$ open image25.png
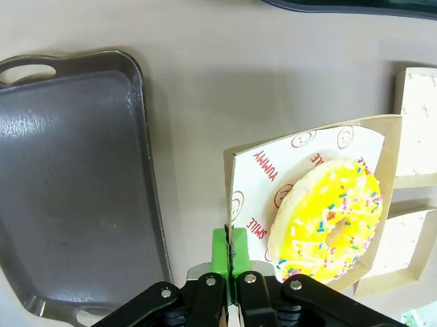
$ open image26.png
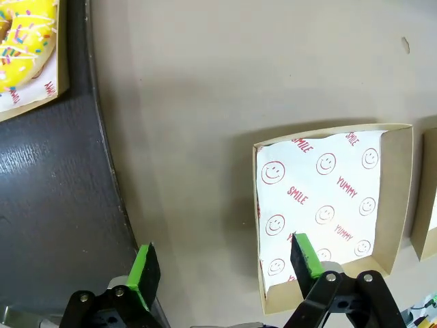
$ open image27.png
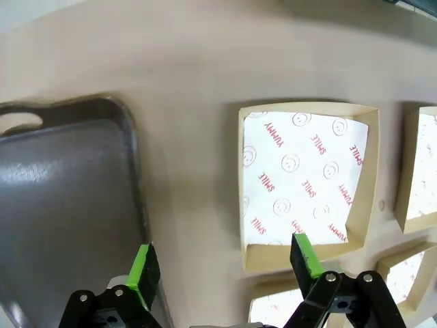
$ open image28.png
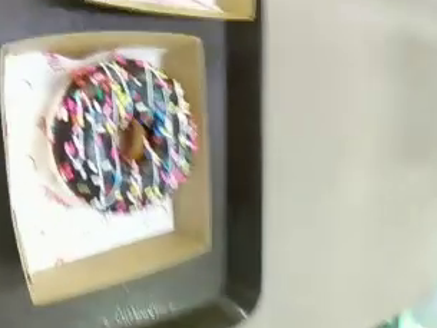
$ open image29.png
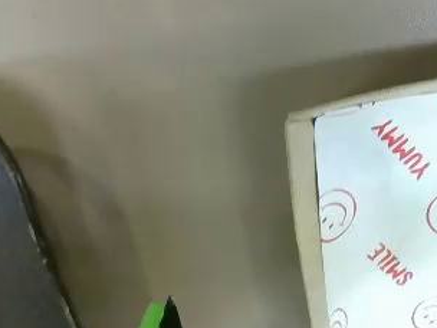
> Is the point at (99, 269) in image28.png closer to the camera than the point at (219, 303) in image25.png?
No
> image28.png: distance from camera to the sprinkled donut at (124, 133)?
29.7 cm
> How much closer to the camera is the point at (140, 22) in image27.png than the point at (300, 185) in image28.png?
27.5 cm
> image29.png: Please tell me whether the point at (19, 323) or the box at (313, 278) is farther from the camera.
The point at (19, 323)
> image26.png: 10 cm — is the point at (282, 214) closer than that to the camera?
No
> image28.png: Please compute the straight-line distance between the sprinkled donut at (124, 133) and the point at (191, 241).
10.0 cm
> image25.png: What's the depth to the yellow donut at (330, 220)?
17.1 cm
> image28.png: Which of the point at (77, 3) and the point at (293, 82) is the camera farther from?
The point at (293, 82)
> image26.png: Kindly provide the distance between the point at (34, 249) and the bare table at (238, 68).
24.3 cm
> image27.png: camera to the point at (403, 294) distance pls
29.0 cm
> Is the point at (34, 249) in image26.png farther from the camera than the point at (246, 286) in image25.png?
Yes
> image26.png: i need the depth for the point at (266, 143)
16.4 cm
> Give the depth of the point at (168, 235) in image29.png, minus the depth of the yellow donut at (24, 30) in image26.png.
7.8 cm
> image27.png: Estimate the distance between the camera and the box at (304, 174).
22.7 cm
